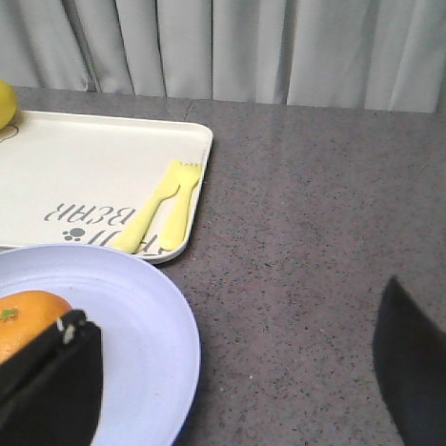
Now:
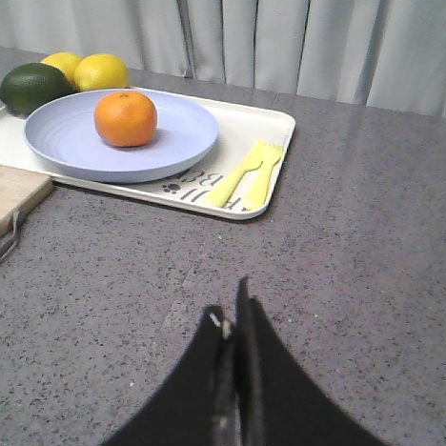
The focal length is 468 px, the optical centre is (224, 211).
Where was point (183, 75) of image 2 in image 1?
[85, 89]
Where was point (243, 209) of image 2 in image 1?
[160, 249]
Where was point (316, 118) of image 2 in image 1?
[236, 125]
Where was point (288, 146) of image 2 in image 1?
[207, 162]
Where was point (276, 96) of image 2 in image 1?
[192, 103]
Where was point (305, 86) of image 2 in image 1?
[220, 89]
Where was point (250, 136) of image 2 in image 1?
[164, 155]
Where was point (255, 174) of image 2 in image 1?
[172, 203]
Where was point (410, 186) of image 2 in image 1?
[340, 193]
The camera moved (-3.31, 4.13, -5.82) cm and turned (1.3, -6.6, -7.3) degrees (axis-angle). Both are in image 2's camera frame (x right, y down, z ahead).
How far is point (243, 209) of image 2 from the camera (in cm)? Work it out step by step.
In image 1: (160, 249)
Lens distortion: small
Without the rotation = (160, 249) rotated by (-1.3, 6.6, 7.3) degrees = (209, 254)
Disparity in y = 254 - 209 = 45 px
Pixels from centre = 254 - 211 = 43 px
Depth = (focal length · move down - pixels from centre · move ahead) / disparity = (468 · 4.13 - 43 · (-5.82)) / 45 = (1932.84 - (-250.26)) / 45 = 2183.1 / 45 = 48.5 cm
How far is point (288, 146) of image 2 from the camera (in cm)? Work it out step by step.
In image 1: (207, 162)
Lens distortion: small
Without the rotation = (207, 162) rotated by (-1.3, 6.6, 7.3) degrees = (267, 174)
Disparity in y = 174 - 146 = 28 px
Pixels from centre = 174 - 211 = -37 px
Depth = (focal length · move down - pixels from centre · move ahead) / disparity = (468 · 4.13 - (-37) · (-5.82)) / 28 = (1932.84 - 215.34) / 28 = 1717.5 / 28 = 61.3 cm
